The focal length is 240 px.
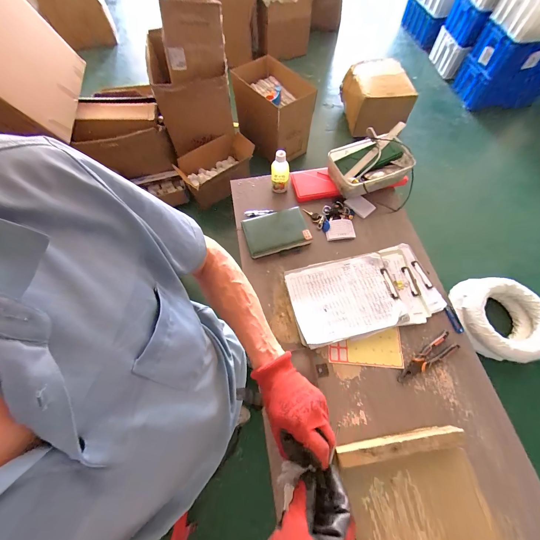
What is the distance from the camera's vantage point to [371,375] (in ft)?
2.103

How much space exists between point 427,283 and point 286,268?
0.419 metres

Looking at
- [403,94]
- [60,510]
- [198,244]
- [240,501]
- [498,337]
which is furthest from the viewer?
[403,94]

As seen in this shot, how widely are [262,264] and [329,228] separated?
0.251m

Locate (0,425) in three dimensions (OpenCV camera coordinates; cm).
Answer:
(-15.5, 8.9, 14.0)

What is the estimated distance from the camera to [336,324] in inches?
26.43

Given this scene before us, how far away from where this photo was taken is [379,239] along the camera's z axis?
78.3cm

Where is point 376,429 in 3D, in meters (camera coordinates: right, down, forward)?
(0.258, 0.388, 0.594)

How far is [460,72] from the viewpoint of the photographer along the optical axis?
1621 mm

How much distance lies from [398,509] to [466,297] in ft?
3.520

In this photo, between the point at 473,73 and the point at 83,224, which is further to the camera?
the point at 473,73

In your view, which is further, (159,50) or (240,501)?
(159,50)

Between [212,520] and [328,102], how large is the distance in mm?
2491

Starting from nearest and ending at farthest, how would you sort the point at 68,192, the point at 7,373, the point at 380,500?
the point at 7,373 → the point at 68,192 → the point at 380,500

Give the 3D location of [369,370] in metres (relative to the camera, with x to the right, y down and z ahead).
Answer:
(0.263, 0.266, 0.646)

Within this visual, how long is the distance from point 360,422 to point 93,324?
0.640m

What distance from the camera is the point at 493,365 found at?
1497mm

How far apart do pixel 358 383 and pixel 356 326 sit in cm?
14.6

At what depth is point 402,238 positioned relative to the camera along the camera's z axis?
766mm

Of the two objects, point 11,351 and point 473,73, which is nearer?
point 11,351

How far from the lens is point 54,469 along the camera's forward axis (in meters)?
0.156

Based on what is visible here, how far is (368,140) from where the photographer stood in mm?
816

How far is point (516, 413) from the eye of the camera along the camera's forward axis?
1.335 metres
